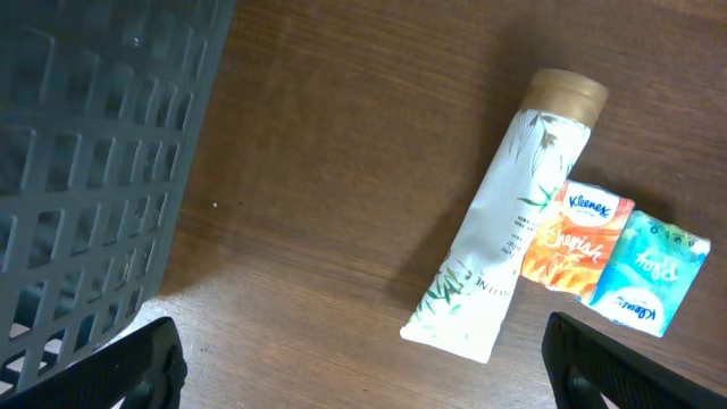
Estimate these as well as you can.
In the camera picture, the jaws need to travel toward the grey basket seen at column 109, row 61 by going up.
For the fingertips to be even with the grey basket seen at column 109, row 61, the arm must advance 114 mm.
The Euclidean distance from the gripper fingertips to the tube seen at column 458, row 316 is 186 mm.
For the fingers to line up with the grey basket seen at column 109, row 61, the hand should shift 120 mm left.
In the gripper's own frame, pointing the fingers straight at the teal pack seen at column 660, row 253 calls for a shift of 200 mm right and 65 mm down.
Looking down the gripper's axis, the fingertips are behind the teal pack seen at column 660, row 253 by 136 mm.
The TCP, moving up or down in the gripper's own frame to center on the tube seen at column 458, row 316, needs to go 115 mm down.
